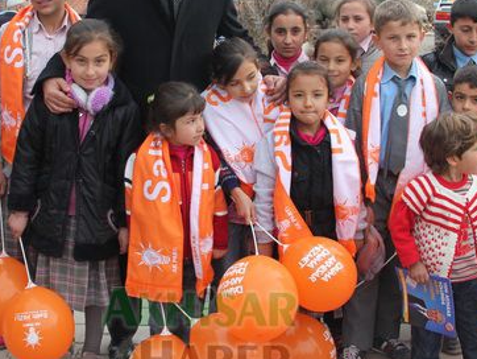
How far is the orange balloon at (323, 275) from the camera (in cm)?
274.0
